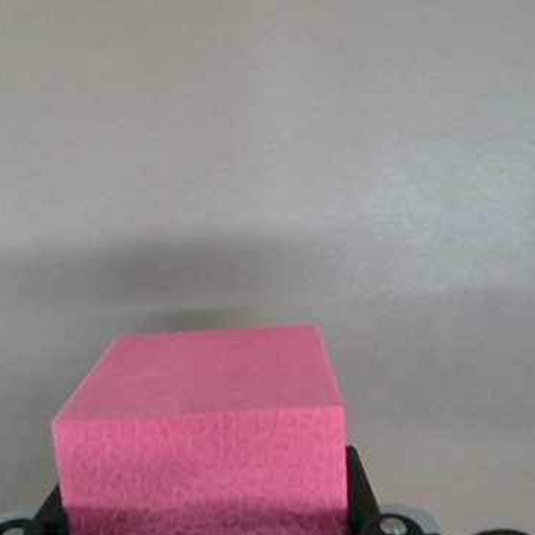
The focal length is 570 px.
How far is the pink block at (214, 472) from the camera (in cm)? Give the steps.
Real size ≈ 6.1 cm
Edges: (60, 481), (345, 466)
Apparent size = √((345 − 60)² + (481 − 466)²) = 285 px
Distance = focal length × real size ÷ apparent size = 570 × 6.1 ÷ 285 = 12.2 cm
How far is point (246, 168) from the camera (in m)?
0.280
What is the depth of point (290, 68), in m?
0.277
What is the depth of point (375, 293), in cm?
27.7
